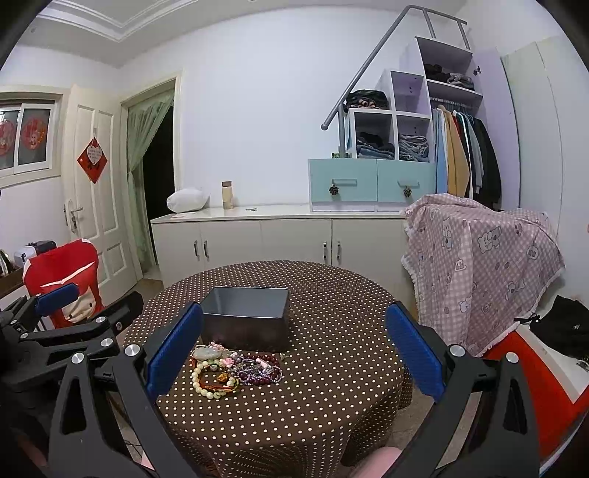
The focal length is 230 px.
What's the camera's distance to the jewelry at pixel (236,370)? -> About 27.2 cm.
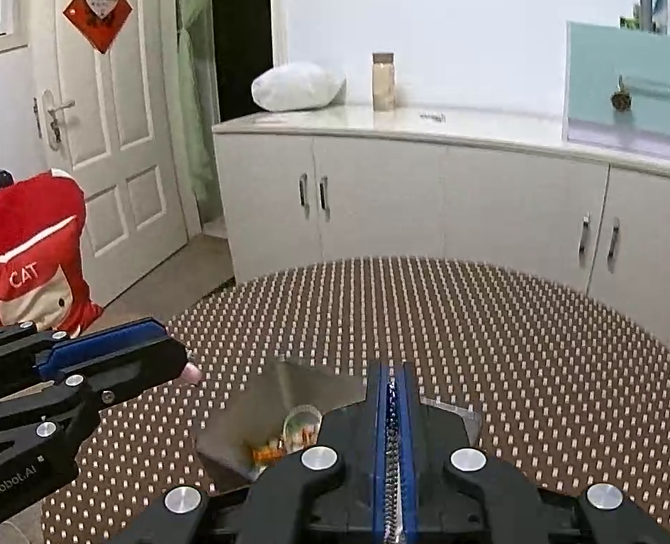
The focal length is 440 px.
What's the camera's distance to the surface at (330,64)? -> About 151.7 cm.
